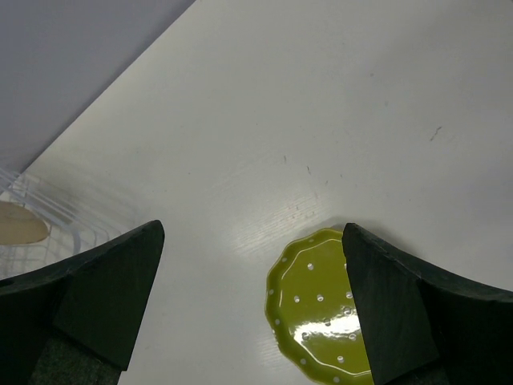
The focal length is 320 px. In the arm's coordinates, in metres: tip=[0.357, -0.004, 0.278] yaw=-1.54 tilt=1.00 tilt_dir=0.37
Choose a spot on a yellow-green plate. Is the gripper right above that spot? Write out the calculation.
Yellow-green plate: at (310, 310)
Where the gripper would land: (362, 213)
Offset right in the picture ≈ -0.065 m
Offset up in the picture ≈ -0.126 m
Picture right, in the arm's axes = (cos(yaw), sin(yaw)) = (cos(-1.54), sin(-1.54)) = (0.031, -1.000)
Picture up, in the arm's axes = (-sin(yaw), cos(yaw)) = (1.000, 0.031)
Move = offset right × picture right + offset up × picture up = -0.065 × (0.031, -1.000) + (-0.126) × (1.000, 0.031) = (-0.128, 0.061) m
Goal = tip + move = (0.357, -0.004) + (-0.128, 0.061) = (0.229, 0.057) m
Distance to move = √((-0.128)² + 0.061²) = 0.142 m
Lined up (within 0.02 m)? 0.142 ≥ 0.02, so no
